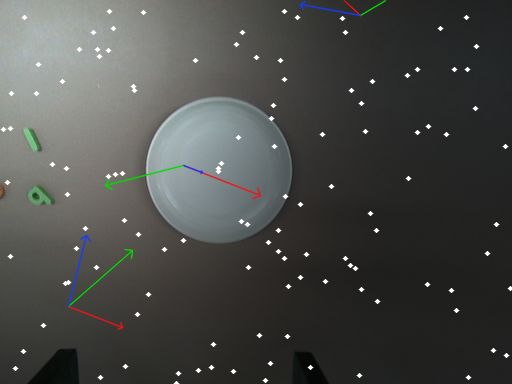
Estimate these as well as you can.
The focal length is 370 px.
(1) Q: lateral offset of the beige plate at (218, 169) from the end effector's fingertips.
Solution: Maybe 0.022 m right.
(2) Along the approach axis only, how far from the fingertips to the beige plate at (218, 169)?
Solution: Something like 0.364 m.
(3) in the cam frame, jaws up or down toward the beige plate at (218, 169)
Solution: Camera frame says up.
